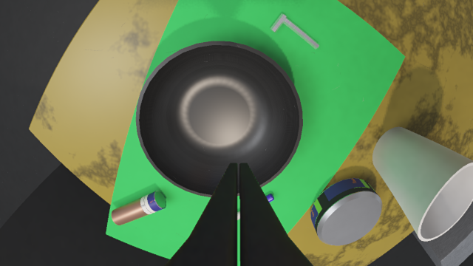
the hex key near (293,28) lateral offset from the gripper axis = right 4.6 centimeters
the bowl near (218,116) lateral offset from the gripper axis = left 1.8 centimeters
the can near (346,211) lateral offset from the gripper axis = right 11.5 centimeters
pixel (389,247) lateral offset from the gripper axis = right 26.9 centimeters
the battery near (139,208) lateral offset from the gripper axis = left 10.5 centimeters
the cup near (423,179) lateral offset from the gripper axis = right 15.2 centimeters
